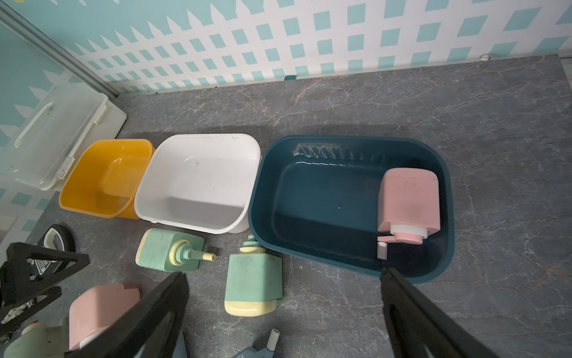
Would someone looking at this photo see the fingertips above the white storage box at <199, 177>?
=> no
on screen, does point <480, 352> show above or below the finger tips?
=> below
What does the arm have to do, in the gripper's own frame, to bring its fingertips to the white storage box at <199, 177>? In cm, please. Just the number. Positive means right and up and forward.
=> -18.3, -11.4, 32.5
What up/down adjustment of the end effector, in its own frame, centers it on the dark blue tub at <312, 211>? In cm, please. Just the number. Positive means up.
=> -11.3
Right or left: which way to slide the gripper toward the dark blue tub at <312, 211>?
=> right
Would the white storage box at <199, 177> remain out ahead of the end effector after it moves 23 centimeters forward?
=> yes
